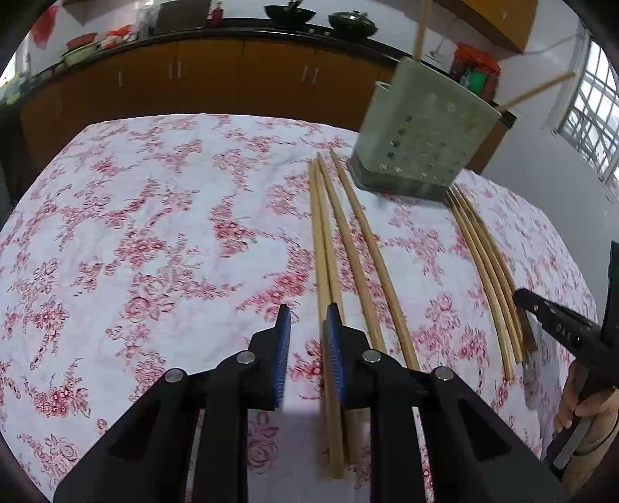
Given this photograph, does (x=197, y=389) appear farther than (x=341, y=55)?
No

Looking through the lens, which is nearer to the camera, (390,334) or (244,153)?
(390,334)

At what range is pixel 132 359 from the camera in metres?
0.096

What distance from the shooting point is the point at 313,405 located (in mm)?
108

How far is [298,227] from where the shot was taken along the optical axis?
184mm

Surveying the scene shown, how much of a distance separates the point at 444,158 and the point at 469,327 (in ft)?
0.565

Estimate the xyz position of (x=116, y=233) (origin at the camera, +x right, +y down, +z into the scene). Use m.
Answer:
(-0.149, -0.014, 0.140)

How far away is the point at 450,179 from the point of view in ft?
0.787

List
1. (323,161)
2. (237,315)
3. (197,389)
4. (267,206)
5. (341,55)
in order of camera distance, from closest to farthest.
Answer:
(197,389) < (237,315) < (267,206) < (323,161) < (341,55)

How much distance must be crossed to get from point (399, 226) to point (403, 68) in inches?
5.69

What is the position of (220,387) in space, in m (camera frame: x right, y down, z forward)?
(-0.027, 0.042, 0.061)

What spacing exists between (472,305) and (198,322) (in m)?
0.217

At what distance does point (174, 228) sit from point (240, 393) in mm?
138

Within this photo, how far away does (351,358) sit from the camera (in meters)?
0.079

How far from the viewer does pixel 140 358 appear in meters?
0.098

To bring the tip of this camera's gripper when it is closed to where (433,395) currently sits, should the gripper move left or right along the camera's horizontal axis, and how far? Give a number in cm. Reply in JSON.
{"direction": "right", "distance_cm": 4.0}

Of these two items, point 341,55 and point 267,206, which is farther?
point 341,55

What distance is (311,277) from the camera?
159 mm

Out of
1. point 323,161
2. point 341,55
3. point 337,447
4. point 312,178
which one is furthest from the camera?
point 341,55

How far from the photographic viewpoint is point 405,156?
209 millimetres

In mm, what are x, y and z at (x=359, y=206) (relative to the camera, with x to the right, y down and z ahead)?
(45, -41, 210)

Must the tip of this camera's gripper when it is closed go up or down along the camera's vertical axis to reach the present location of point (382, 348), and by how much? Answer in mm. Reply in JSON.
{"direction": "down", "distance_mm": 24}

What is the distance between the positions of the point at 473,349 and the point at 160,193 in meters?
0.293

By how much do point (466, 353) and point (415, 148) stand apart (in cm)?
18.9

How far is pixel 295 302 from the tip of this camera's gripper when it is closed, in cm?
1.6

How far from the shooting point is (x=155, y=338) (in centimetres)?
10.8

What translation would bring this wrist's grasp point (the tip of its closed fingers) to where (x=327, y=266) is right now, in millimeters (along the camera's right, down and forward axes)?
(13, -24, 36)
